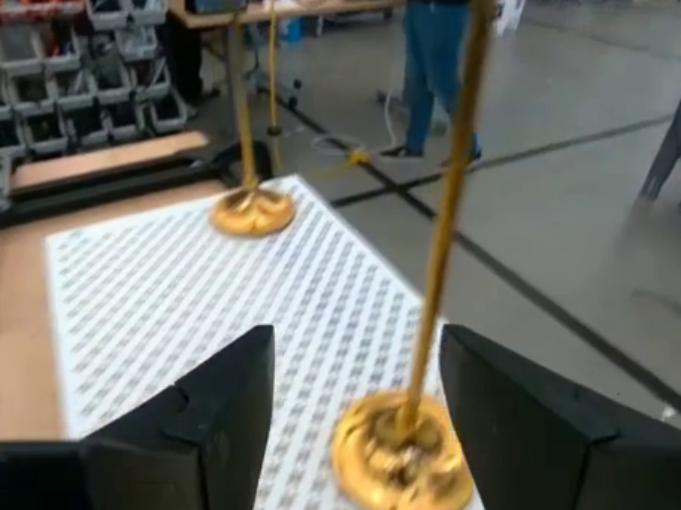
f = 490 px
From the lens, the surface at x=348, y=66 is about 394 cm away.
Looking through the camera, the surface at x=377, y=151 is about 273 cm away.
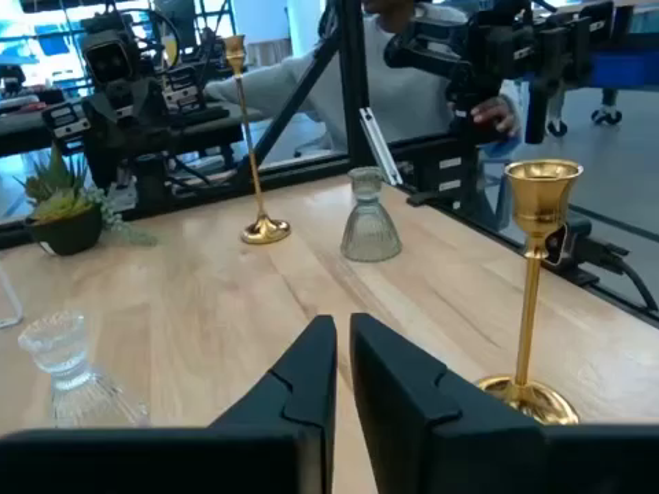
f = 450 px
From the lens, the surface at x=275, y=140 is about 74 cm away.
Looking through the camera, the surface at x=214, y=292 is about 46 cm away.
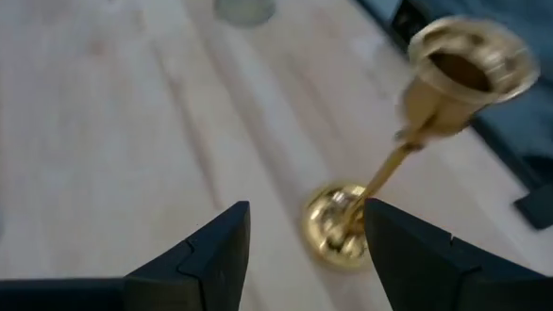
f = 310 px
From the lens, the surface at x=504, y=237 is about 22 cm away.
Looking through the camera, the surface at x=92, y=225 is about 22 cm away.
